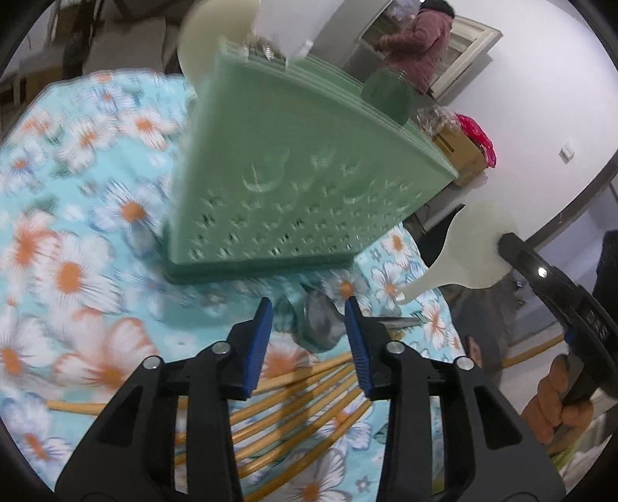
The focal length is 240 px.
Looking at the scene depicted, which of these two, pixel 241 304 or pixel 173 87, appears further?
pixel 173 87

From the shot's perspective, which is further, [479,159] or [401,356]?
[479,159]

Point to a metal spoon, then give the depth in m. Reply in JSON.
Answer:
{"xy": [323, 328], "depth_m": 0.164}

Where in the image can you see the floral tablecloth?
(77, 270)

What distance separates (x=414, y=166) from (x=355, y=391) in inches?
6.63

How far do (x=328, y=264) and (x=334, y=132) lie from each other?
0.482 ft

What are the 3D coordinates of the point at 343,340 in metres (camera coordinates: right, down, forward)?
(0.027, 0.078, 0.185)

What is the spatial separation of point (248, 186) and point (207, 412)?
8.4 centimetres

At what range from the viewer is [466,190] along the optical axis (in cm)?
140.1

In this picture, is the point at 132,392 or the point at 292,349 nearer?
the point at 132,392

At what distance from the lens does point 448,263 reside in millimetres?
171

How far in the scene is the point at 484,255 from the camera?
5.48 inches

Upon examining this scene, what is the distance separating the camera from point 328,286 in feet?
0.681

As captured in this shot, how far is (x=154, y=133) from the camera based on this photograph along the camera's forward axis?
171 millimetres

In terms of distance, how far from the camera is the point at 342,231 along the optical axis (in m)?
0.172

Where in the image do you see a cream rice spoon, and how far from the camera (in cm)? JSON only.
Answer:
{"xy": [475, 247], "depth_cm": 14.5}

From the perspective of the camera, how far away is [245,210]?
11.0 centimetres

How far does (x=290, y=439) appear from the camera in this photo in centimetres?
11.5

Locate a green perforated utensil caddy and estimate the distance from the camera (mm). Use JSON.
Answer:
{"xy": [301, 185], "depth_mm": 109}

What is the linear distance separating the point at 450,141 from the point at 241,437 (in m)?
1.602

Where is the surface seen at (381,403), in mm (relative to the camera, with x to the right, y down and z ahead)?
(62, 139, 168)
